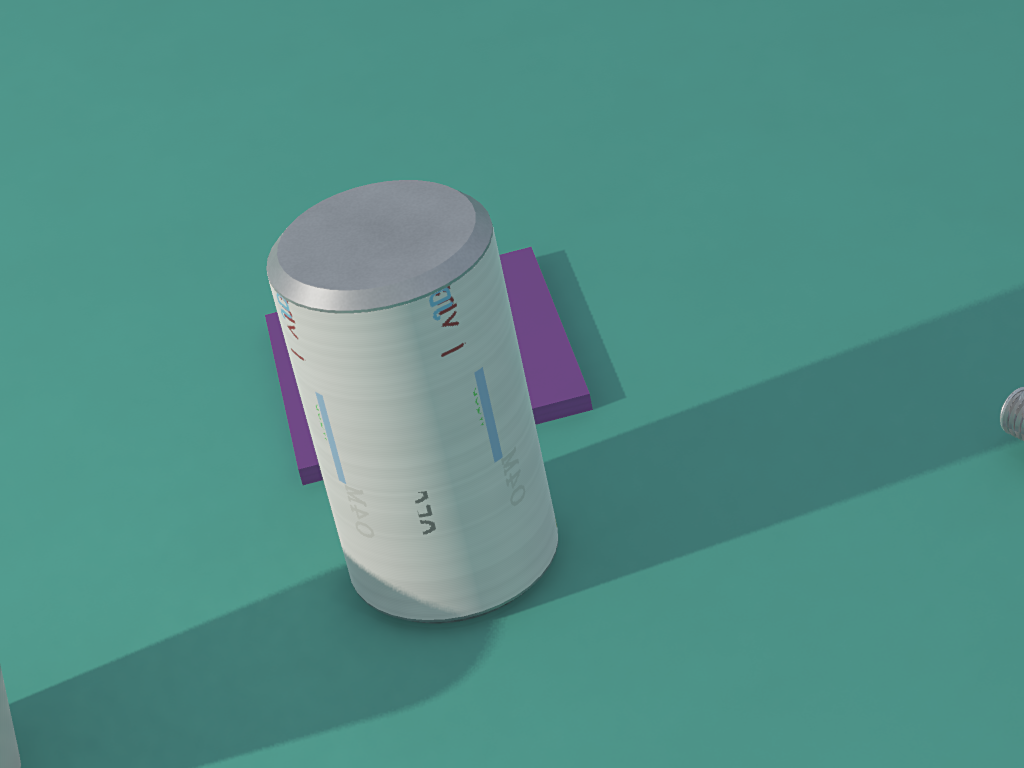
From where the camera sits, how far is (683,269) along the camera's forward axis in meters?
0.929

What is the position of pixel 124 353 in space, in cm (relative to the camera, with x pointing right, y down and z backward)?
(-14.1, -1.1, -94.9)

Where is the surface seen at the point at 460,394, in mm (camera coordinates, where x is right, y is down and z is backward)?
(-15, 3, -744)

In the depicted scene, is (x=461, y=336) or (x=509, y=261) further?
(x=509, y=261)

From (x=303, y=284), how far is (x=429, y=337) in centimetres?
3.8

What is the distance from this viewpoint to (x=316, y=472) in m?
0.861

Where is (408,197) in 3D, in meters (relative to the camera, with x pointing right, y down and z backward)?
(-0.030, -0.054, -0.760)

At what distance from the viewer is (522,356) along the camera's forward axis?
0.890m

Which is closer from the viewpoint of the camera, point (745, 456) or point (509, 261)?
point (745, 456)

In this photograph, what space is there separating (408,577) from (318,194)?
10.96 inches

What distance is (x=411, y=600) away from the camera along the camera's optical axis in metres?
0.783

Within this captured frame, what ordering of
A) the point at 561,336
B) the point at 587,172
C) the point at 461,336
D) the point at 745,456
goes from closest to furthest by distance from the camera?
the point at 461,336, the point at 745,456, the point at 561,336, the point at 587,172

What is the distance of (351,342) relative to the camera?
0.729m

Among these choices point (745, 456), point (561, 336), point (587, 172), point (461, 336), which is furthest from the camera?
point (587, 172)

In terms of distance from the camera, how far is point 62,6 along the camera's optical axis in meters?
1.204

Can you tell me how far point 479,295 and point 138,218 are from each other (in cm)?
32.6

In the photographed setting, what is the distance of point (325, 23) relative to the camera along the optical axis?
3.743 feet

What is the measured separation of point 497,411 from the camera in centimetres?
75.7

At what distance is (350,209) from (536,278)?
0.178 metres

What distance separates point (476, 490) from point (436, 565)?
1.10 inches

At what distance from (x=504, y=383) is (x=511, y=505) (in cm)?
4.0

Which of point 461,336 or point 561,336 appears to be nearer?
point 461,336

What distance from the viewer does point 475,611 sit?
0.785 meters
